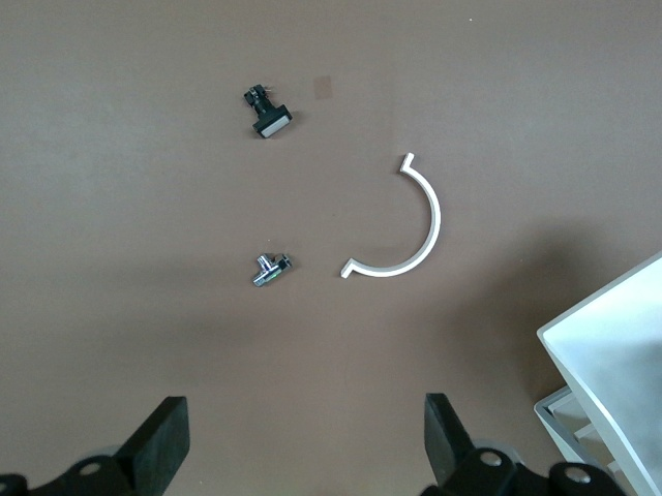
Gripper needs to face the white curved clip at 353,264. What's the shift across and up/down, in m? Answer in JSON. Use signs: + is left and down.
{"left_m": -0.04, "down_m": -0.01}
Give the along-axis distance from the fingertip plane to the white curved clip at 353,264. Measure in m. Answer in JSON.
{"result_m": 0.41}
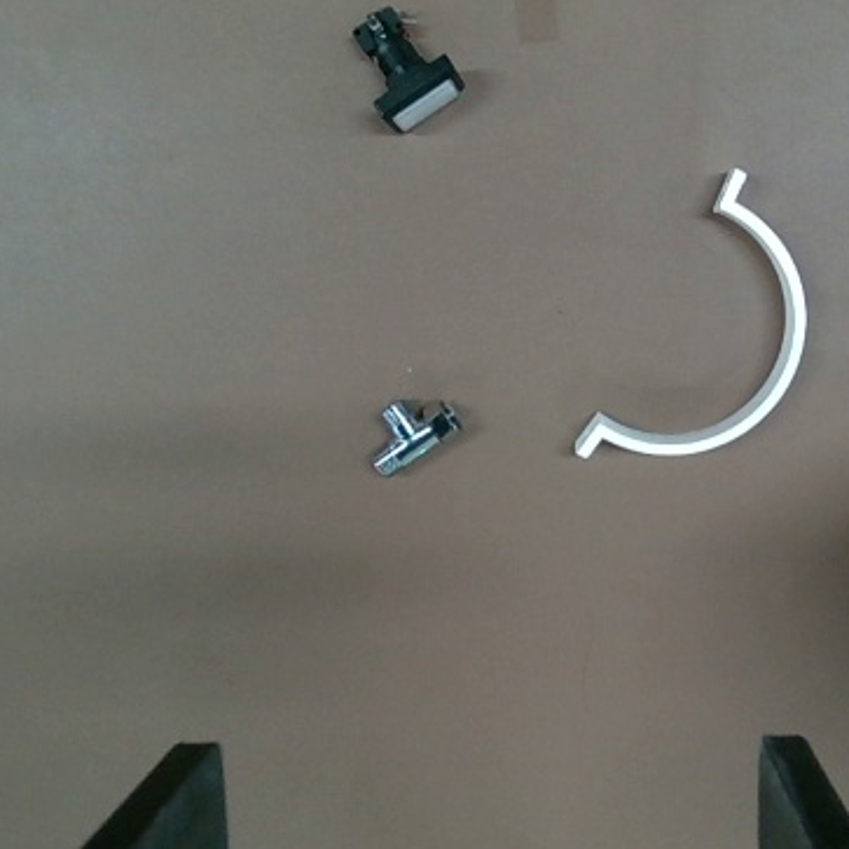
Gripper needs to face the white curved clip at 602,429. What's the shift across and up/down, in m? Answer in JSON. Use signs: + is left and down.
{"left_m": -0.04, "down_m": -0.02}
Give the along-axis distance from the fingertip plane to the white curved clip at 602,429. Measure in m. Answer in JSON.
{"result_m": 0.40}
